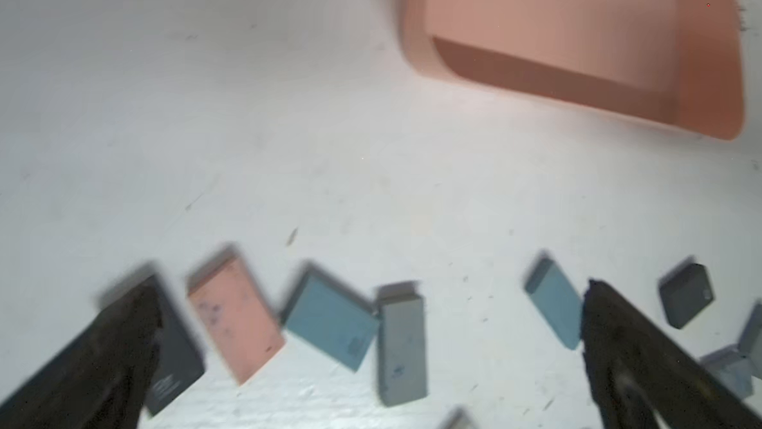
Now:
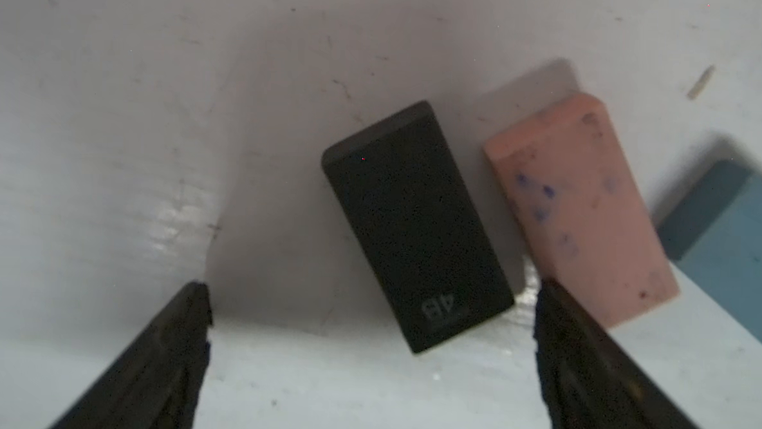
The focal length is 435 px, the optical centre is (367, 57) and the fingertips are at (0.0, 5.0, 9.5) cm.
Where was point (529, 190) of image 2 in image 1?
[207, 310]
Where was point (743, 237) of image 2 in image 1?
[311, 305]
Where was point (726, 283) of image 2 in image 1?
[308, 331]
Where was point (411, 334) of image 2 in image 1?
[150, 405]
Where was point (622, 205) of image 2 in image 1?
[251, 305]
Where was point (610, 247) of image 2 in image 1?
[249, 328]
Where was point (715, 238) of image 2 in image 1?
[299, 309]
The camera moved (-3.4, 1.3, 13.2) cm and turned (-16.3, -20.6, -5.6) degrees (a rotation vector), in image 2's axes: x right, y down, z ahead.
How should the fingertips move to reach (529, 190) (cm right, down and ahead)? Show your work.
Same point in image 1: (207, 310)
Lens distortion: small
Corrected for the turn = (207, 310) rotated by (16.3, 20.6, 5.6) degrees = (364, 147)
Parallax in x = 364 − 529 = -165 px
Pixels from centre = 364 − 367 = -3 px
Depth = (focal length × move right − pixels from centre × move ahead) / parallax = (435 × (-3.4) − (-3) × 13.2) / (-165) = (-1479 − (-39.6)) / (-165) = -1439.4 / (-165) = 8.7 cm
Right of the camera ≈ 3.3 cm
Down from the camera ≈ 2.5 cm
From the fingertips = (right, down, depth) − fingertips = (3.3, 2.5, 8.7) − (0.0, 5.0, 9.5) = (3.3, -2.5, -0.8) cm
If I closed now, would that point be between the fingertips? no
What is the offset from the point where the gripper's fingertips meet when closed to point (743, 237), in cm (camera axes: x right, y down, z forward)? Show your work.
Same point in image 1: (311, 305)
Lens distortion: small
Corrected for the turn = (311, 305) rotated by (16.3, 20.6, 5.6) degrees = (452, 163)
Parallax in x = 452 − 743 = -291 px
Pixels from centre = 452 − 367 = 85 px
Depth = (focal length × move right − pixels from centre × move ahead) / parallax = (435 × (-3.4) − 85 × 13.2) / (-291) = (-1479 − 1122) / (-291) = -2601 / (-291) = 8.9 cm
Right of the camera ≈ 7.7 cm
Down from the camera ≈ 3.5 cm
From the fingertips = (right, down, depth) − fingertips = (7.7, 3.5, 8.9) − (0.0, 5.0, 9.5) = (7.7, -1.5, -0.6) cm
If I closed now, would that point be between the fingertips? no
